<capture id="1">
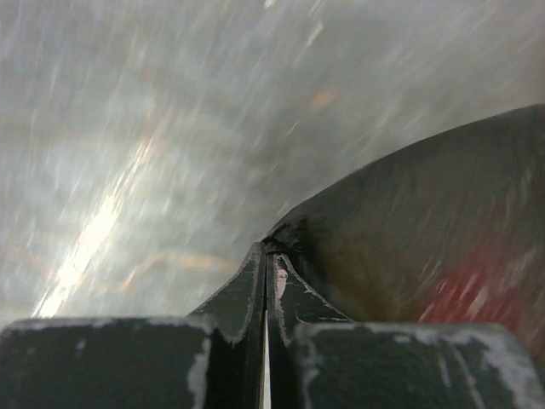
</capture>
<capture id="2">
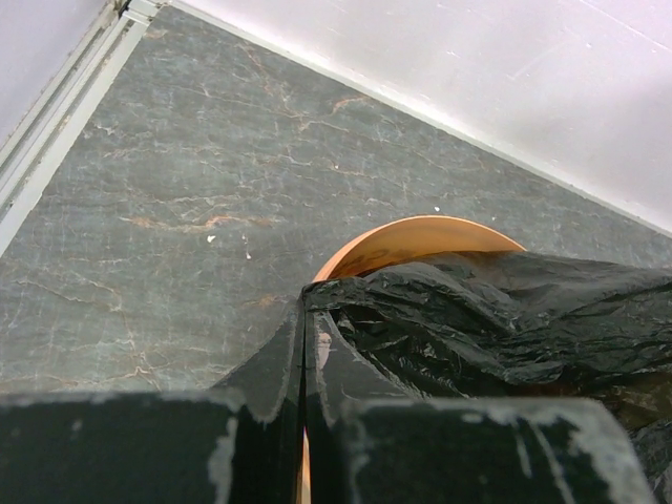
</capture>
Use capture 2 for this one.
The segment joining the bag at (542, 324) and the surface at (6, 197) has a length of 0.517 m.
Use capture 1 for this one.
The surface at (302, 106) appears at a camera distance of 0.331 m.
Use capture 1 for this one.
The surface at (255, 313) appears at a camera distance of 0.082 m.
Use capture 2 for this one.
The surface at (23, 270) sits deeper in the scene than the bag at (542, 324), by 0.212 m.
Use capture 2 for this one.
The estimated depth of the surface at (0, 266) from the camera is 0.426 m.
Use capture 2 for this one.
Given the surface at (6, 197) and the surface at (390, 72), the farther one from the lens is the surface at (390, 72).
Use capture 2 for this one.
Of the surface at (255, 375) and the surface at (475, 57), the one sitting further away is the surface at (475, 57).
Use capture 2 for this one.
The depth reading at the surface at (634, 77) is 0.622 m.
